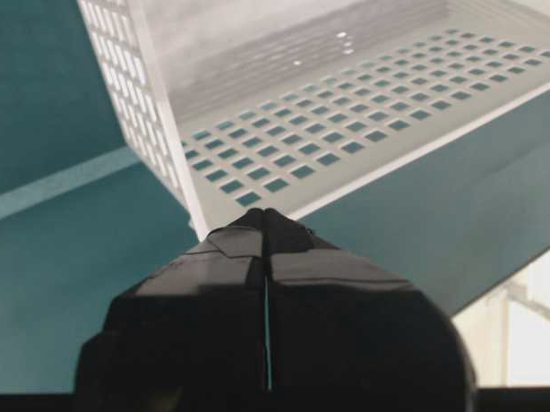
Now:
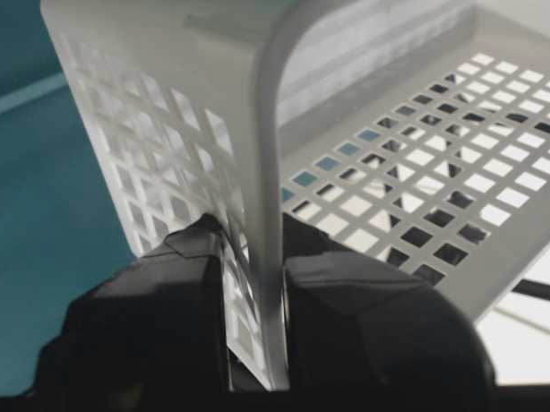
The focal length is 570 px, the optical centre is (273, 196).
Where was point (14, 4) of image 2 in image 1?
out of view
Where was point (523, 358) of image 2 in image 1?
out of view
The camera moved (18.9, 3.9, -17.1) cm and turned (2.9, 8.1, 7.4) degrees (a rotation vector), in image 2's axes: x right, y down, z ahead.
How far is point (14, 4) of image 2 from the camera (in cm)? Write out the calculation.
In image 1: out of view, so can't triangulate
Depth by eye ≈ 49.8 cm
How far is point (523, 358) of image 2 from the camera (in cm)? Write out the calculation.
In image 1: out of view, so can't triangulate
Depth by eye ≈ 139.5 cm
